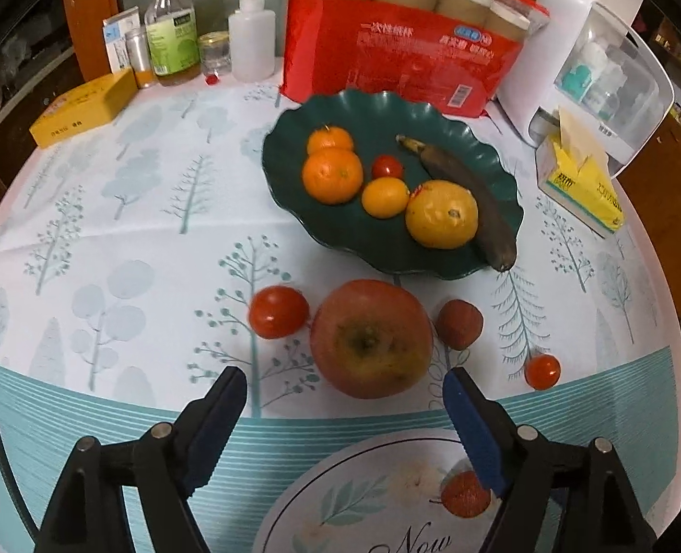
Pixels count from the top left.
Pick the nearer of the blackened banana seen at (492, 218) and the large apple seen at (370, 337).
The large apple.
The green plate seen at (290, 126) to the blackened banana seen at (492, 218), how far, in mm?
Approximately 197 mm.
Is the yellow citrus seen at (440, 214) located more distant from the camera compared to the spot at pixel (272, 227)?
Nope.
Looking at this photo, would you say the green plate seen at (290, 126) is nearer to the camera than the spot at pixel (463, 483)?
Nope.
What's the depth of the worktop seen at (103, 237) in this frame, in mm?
Approximately 199 mm.
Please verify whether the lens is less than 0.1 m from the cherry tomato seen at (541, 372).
Nope.
